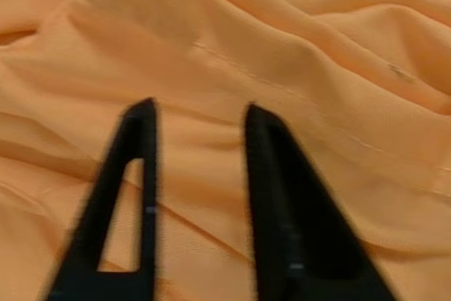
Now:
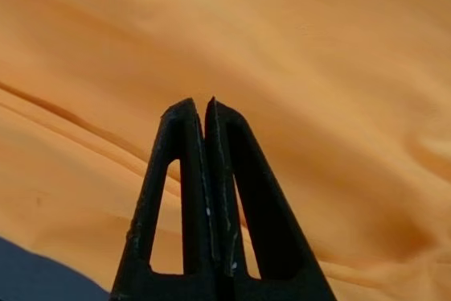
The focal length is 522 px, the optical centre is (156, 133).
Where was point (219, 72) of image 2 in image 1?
out of view
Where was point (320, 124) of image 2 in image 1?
[60, 159]
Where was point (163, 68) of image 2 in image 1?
out of view
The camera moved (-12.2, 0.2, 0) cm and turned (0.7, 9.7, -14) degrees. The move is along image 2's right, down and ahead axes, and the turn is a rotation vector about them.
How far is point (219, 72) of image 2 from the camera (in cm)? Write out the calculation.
Match in image 1: out of view, so can't triangulate
Estimated depth ≈ 18.1 cm
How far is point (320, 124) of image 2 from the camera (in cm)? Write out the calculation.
Match in image 1: (60, 159)
Lens distortion: small
With the camera's turn undone = (60, 159) rotated by (-0.7, -9.7, 14) degrees = (-39, 130)
Parallax in x = -39 − 320 = -359 px
Pixels from centre = -39 − 156 = -195 px
Depth = (focal length × move right − pixels from centre × move ahead) ÷ parallax = (522 × (-12.2) − (-195) × 0) ÷ (-359) = (-6368.4 − 0) ÷ (-359) = -6368.4 ÷ (-359) = 17.7 cm
